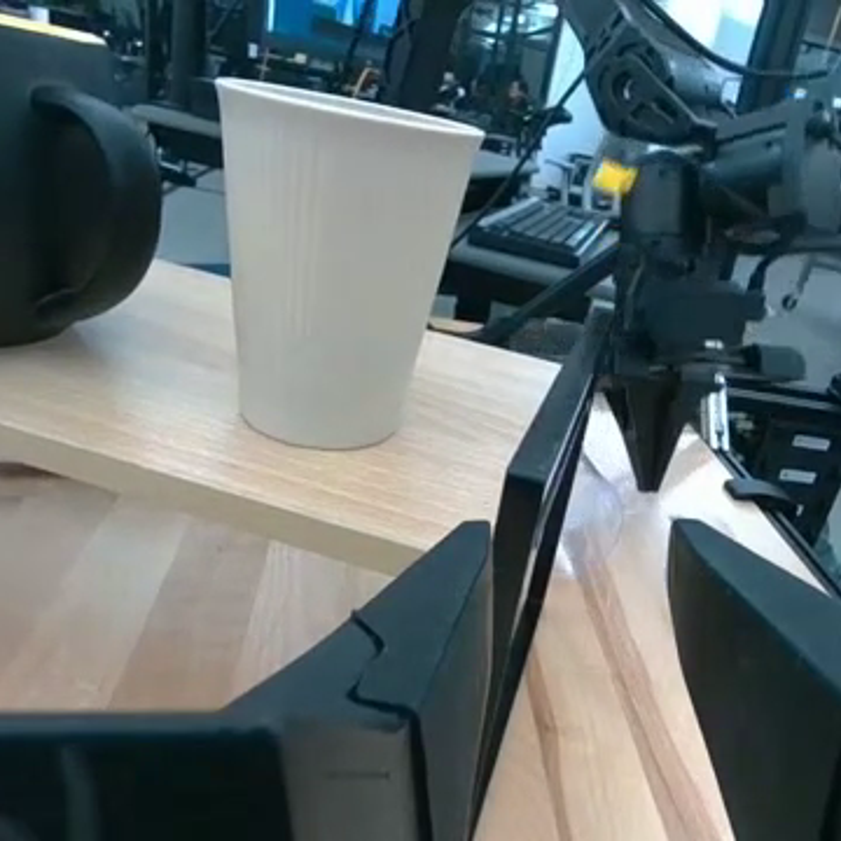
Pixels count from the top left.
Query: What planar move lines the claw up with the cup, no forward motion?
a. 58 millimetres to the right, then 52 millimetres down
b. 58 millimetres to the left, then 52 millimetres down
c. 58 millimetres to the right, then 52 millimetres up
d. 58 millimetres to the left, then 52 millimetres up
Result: d. 58 millimetres to the left, then 52 millimetres up
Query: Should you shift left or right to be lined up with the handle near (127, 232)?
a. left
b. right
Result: a. left
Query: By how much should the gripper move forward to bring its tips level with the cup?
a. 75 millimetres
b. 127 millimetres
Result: b. 127 millimetres
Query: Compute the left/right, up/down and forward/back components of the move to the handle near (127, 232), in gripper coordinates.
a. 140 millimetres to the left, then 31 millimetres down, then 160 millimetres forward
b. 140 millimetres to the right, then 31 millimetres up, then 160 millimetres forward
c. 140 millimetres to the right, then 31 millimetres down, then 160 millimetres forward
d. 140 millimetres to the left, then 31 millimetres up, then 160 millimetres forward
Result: d. 140 millimetres to the left, then 31 millimetres up, then 160 millimetres forward
